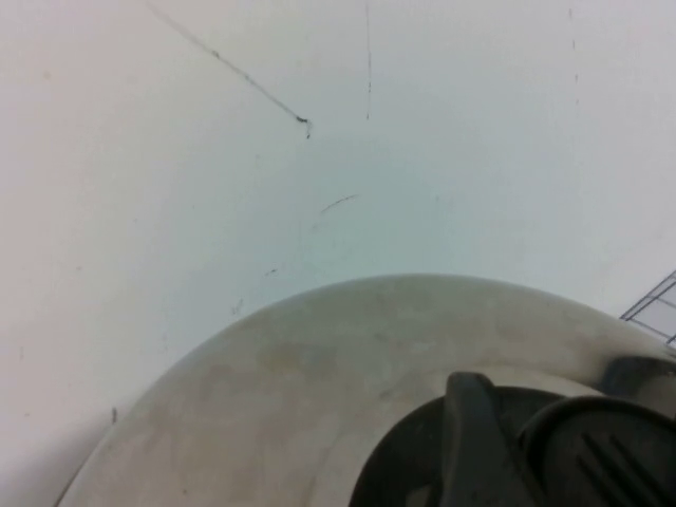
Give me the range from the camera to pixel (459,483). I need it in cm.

About 7.7 cm.

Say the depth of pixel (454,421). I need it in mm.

About 95 mm.

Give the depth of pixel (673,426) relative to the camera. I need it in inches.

About 4.5 in.

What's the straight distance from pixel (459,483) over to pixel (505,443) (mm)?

About 13 mm.

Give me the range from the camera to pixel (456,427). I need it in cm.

About 9.1 cm.

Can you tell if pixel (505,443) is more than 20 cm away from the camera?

No.

